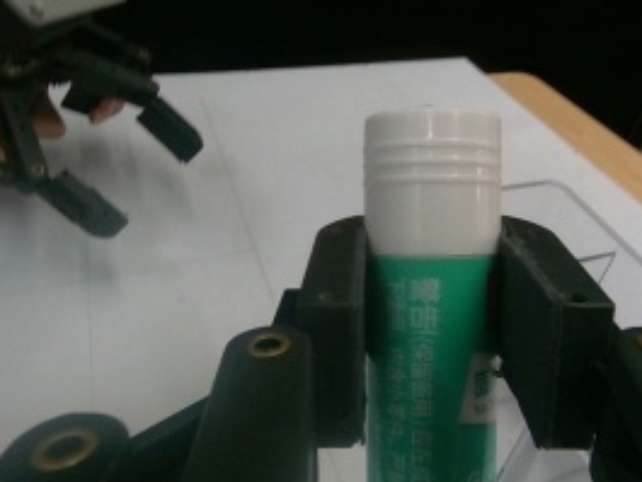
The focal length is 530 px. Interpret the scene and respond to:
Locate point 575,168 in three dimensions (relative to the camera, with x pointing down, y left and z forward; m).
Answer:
(-0.062, -0.215, 0.422)

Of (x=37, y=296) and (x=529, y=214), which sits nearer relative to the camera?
(x=529, y=214)

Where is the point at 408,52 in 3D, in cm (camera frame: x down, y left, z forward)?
(-37.2, -17.3, 101.6)

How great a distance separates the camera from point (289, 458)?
0.174 ft

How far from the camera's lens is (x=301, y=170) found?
396 mm

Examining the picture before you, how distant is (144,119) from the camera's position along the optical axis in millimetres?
335

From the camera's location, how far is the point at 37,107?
322mm

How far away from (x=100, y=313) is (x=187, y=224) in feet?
0.263

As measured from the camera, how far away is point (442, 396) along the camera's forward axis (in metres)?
0.089

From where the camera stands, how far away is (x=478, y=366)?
90mm

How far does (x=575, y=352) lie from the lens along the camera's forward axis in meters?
0.070

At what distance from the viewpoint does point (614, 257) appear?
0.641ft

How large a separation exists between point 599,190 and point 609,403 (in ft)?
1.265

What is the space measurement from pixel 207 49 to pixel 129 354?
70.4 centimetres

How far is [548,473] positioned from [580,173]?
0.899ft

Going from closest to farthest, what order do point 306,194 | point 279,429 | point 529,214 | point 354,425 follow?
point 279,429
point 354,425
point 529,214
point 306,194

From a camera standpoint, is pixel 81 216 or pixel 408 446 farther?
pixel 81 216

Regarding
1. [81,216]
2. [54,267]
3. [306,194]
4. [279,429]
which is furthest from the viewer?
[306,194]

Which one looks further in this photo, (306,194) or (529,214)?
(306,194)

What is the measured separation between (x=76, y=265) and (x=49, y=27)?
12.6 cm

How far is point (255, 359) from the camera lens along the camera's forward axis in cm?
6.9

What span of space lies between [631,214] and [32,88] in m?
0.400

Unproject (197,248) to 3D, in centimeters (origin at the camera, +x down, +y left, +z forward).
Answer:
(0.4, 7.3, 32.9)
